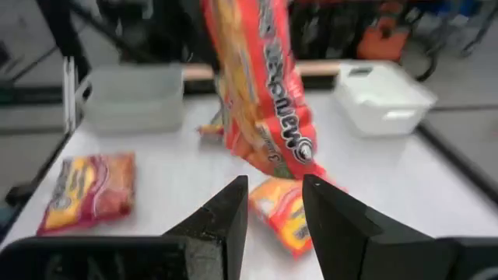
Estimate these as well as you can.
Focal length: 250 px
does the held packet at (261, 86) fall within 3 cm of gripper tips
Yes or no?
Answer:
no
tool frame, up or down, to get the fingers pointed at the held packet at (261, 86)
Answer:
up
